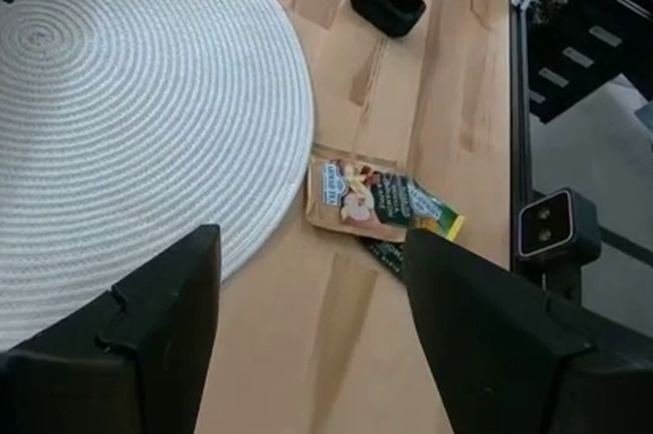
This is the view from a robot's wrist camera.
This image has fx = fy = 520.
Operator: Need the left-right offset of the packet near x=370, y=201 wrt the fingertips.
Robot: Right 5.0 centimeters
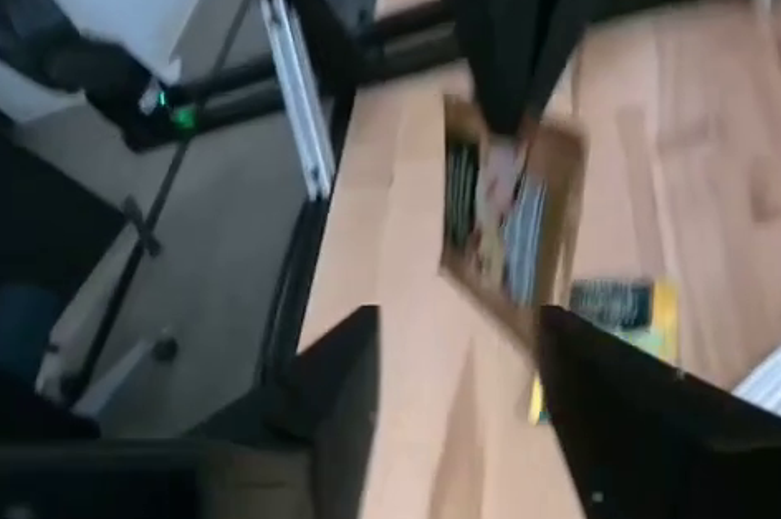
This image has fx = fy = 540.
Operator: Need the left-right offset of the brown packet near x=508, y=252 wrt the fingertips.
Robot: Right 1.2 centimeters
